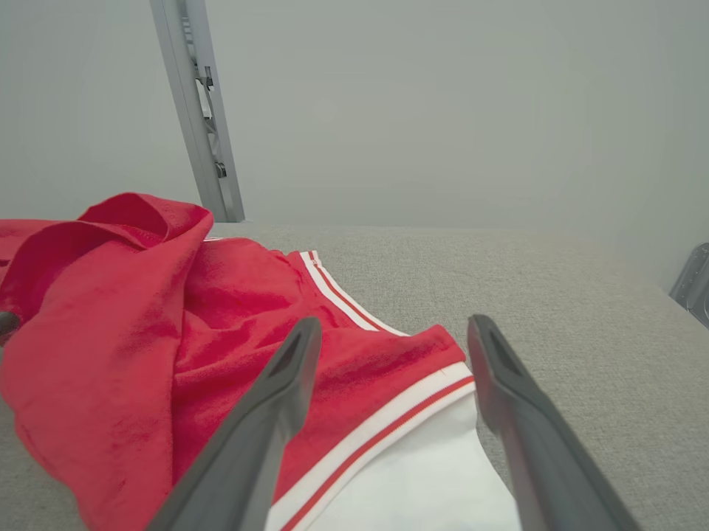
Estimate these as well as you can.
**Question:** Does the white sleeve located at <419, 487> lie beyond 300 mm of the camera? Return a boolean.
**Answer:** false

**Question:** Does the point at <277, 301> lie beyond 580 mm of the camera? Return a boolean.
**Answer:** false

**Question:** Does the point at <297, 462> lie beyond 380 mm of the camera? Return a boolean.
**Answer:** false

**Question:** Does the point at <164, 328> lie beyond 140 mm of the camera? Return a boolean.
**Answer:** true

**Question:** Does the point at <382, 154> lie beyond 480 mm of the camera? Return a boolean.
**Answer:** true

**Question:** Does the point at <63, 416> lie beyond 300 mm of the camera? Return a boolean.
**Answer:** false

